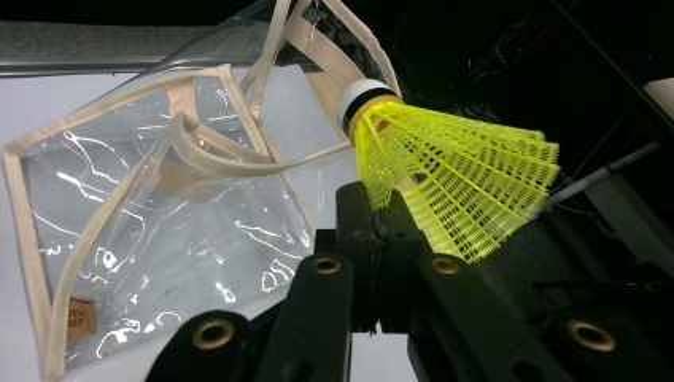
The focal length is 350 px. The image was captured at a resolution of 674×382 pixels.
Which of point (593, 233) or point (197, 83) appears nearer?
point (197, 83)

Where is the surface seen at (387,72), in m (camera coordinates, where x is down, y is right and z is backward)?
(-0.091, 0.039, -0.267)

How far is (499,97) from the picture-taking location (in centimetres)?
179.5

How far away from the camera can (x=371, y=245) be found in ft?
0.255

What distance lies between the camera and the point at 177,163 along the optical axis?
0.248 meters

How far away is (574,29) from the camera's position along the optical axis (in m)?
0.810

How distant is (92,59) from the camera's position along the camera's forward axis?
45.83 inches

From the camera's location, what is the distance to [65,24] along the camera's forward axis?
118.5 cm

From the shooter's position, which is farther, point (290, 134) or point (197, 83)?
point (290, 134)

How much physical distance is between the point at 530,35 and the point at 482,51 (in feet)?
0.826

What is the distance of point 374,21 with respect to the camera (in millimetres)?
1460

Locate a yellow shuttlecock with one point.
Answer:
[444, 174]

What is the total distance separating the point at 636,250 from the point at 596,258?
1.110ft

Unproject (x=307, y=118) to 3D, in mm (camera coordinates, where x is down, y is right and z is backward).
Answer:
(-99, -40, -479)

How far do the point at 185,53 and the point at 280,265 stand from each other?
22.1 centimetres

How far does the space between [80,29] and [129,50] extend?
0.544 ft

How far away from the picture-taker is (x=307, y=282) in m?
0.067

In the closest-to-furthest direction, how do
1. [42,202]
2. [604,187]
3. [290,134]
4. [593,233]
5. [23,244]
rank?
[23,244], [42,202], [290,134], [604,187], [593,233]
